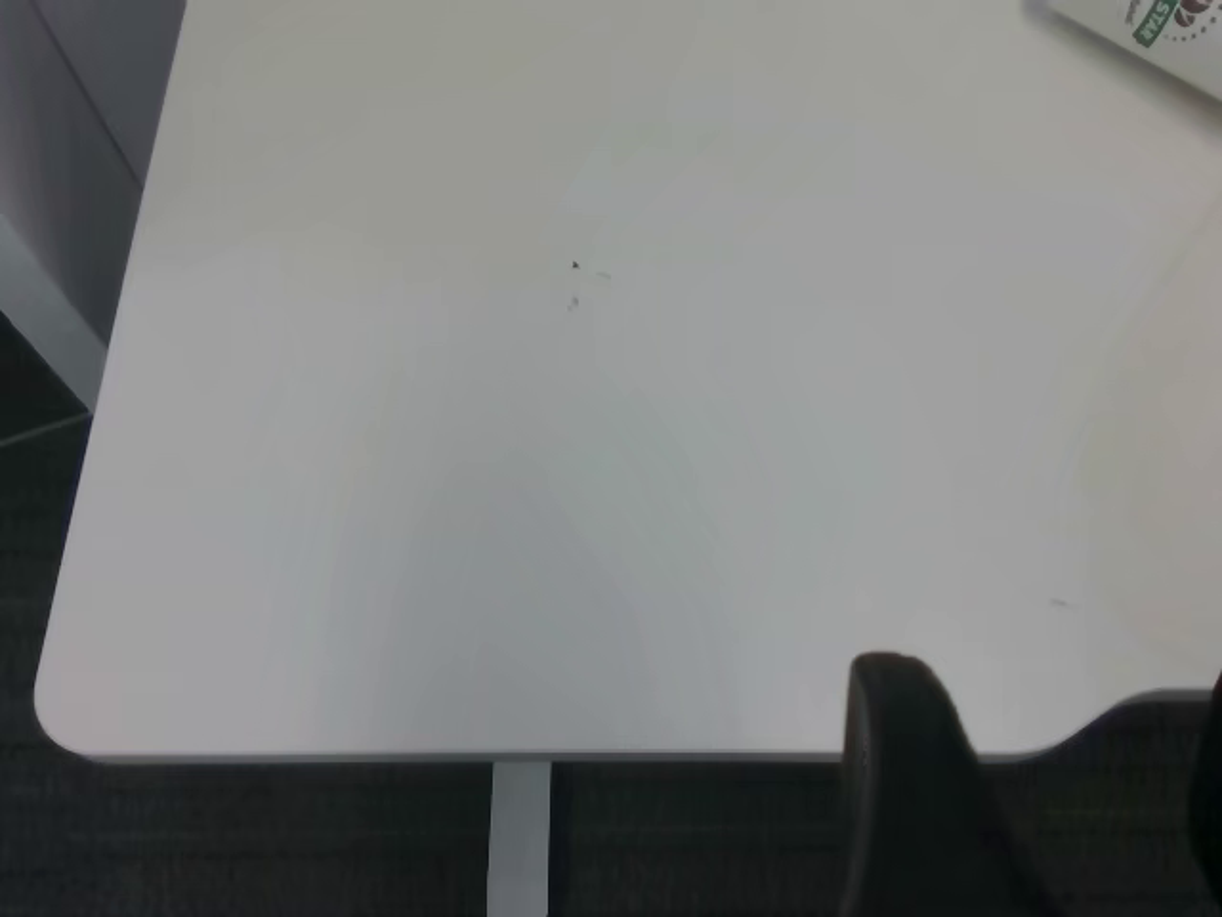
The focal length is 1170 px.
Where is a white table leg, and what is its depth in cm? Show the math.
Pixel: (520, 831)
Edge pixels: (490, 839), (549, 840)
Size in pixels = √((549 − 490)² + (840 − 839)²) = 59 px
Real size ≈ 6.4 cm
Distance from the camera = focal length × real size ÷ size in pixels = 1170 × 6.4 ÷ 59 = 126.9 cm
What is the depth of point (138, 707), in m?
0.493
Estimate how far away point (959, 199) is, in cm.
59.1
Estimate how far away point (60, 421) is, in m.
1.530
